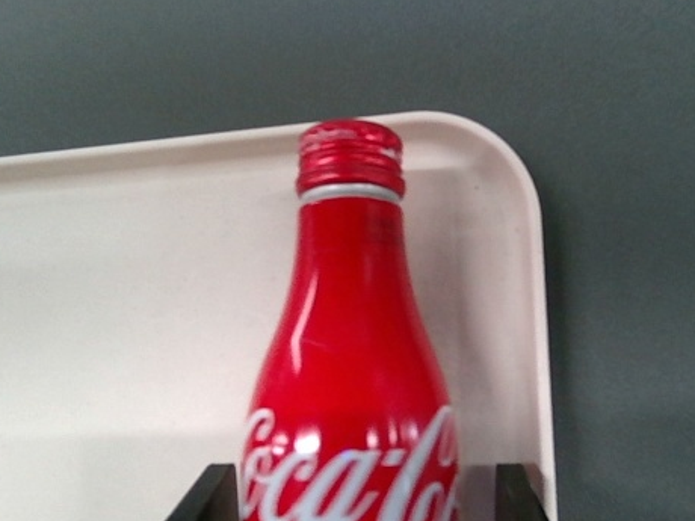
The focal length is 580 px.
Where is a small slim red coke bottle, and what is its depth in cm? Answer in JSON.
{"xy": [349, 511], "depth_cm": 12.5}
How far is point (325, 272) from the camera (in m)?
0.14
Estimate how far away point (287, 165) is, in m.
0.20
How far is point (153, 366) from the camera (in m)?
0.19
